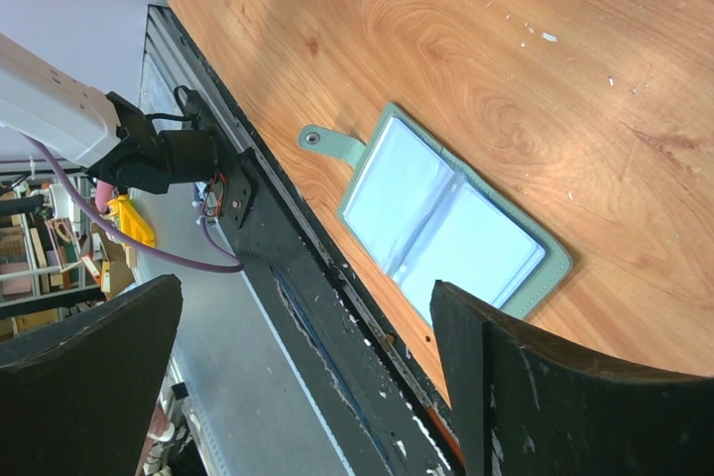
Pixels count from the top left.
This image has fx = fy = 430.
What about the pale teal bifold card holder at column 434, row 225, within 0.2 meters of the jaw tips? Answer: Yes
